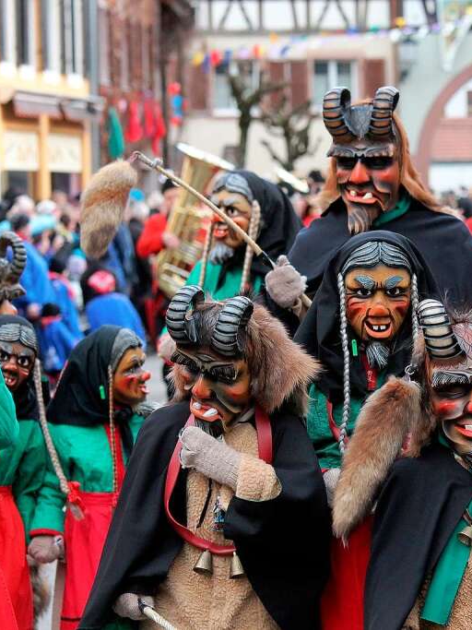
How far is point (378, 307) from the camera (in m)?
5.35
